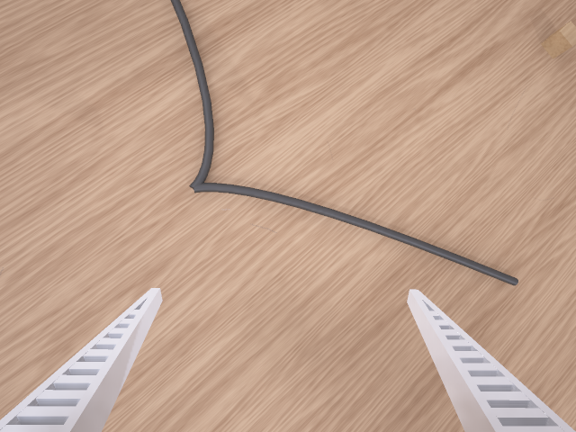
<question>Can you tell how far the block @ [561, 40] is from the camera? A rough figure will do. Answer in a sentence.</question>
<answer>Looking through the camera, the block @ [561, 40] is about 28 cm away.</answer>
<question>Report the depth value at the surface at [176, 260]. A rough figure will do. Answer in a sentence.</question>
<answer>From the viewpoint of this photo, the surface at [176, 260] is 21 cm away.</answer>
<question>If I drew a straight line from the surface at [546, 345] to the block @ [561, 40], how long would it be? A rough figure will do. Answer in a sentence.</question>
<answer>A straight line from the surface at [546, 345] to the block @ [561, 40] would be 24 cm long.</answer>
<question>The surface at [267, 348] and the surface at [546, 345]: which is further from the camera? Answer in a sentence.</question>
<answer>Given the surface at [267, 348] and the surface at [546, 345], the farther one from the lens is the surface at [546, 345].</answer>
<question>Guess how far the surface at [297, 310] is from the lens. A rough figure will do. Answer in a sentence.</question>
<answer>The distance from the camera to the surface at [297, 310] is 22 cm.</answer>
